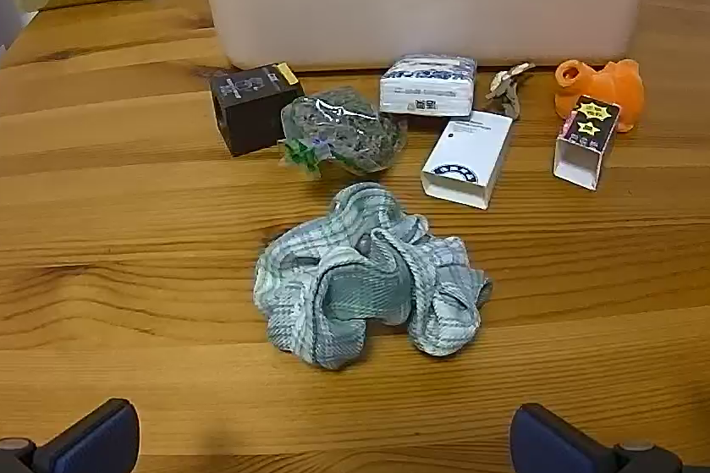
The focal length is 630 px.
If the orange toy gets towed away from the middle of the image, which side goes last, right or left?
left
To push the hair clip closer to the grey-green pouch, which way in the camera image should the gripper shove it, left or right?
left
